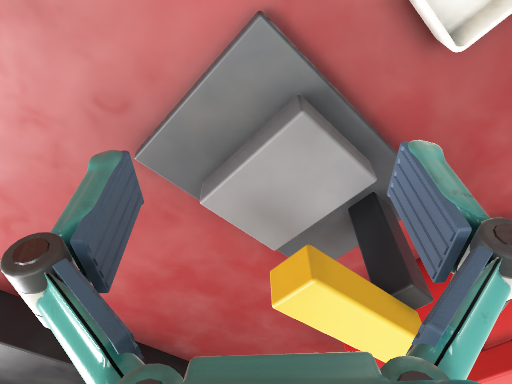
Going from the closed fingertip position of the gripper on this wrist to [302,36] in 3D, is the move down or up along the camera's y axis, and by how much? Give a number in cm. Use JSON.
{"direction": "up", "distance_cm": 7.7}

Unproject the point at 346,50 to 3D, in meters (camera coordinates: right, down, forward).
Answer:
(0.051, -0.079, 0.201)

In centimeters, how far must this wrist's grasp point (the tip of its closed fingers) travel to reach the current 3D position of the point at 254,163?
7.5

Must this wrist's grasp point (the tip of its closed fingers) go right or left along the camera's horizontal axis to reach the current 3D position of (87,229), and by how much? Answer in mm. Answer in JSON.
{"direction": "left", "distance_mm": 49}

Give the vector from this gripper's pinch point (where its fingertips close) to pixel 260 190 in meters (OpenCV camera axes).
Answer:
(-0.001, 0.007, 0.087)

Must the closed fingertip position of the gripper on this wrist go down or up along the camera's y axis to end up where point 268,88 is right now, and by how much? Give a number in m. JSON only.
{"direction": "up", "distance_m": 0.051}

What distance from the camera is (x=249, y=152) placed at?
0.212 m

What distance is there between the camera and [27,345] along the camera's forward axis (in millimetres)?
325

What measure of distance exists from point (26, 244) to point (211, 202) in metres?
0.140

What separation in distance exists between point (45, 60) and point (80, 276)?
16.7 centimetres

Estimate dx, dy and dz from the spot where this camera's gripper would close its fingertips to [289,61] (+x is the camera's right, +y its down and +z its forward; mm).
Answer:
(15, -63, 58)

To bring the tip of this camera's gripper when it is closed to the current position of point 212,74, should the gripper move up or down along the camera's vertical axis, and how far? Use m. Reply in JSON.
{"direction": "up", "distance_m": 0.057}

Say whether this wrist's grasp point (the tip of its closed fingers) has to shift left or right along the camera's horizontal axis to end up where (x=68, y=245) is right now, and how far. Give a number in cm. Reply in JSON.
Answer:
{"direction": "left", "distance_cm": 5.6}

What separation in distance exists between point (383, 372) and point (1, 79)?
243 mm

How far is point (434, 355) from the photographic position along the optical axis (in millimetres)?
76

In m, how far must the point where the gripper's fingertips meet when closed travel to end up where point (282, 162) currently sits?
0.075

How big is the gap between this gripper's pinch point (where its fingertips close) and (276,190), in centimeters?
8.8

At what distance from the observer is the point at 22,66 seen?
0.667 feet

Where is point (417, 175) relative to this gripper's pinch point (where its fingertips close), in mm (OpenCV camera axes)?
(49, 3, -21)

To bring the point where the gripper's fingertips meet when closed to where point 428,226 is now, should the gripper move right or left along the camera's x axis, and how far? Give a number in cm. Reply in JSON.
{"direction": "right", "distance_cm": 4.9}
